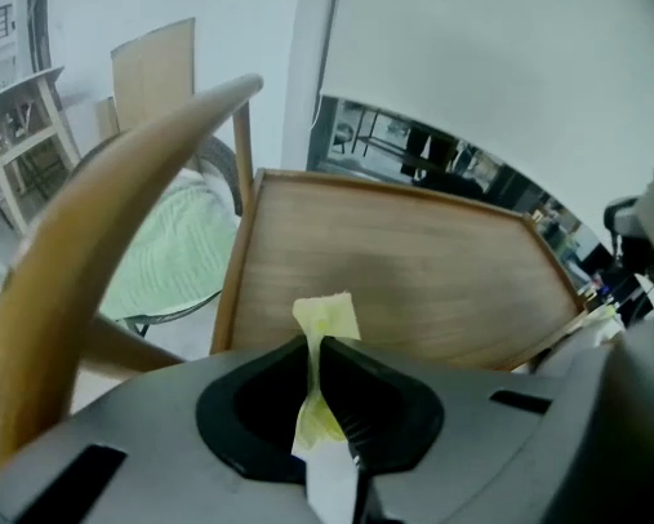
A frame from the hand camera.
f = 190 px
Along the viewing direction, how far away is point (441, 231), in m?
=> I'd say 0.277 m.
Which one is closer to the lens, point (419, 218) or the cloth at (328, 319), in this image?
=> The cloth at (328, 319) is closer to the camera.
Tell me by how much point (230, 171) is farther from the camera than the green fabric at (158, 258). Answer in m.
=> Point (230, 171) is 0.199 m farther back.
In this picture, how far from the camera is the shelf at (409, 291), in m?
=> Roughly 0.203 m.
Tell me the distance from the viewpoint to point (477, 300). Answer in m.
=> Somewhere near 0.216 m.
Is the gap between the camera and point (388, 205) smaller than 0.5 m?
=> yes
